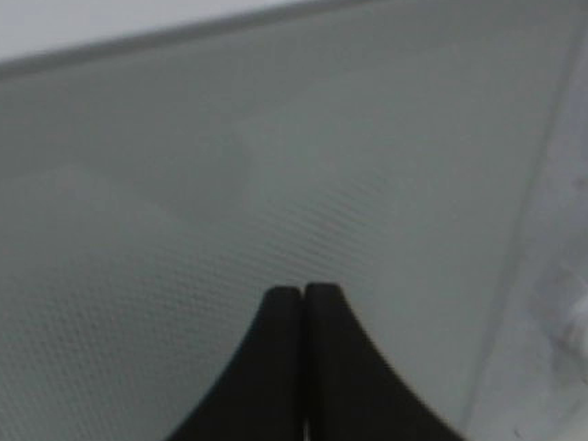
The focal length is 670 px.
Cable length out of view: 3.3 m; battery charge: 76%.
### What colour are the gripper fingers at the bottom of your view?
They are black.

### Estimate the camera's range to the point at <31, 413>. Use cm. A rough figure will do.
14 centimeters

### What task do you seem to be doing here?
It isn't clear, as the gripper is just facing a plain grey panel with nothing visibly held.

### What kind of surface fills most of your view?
A flat grey surface with a faint, fine mesh-like or dotted texture fills most of the view.

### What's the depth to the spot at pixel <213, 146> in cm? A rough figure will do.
12 centimeters

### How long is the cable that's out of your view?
3.3 m

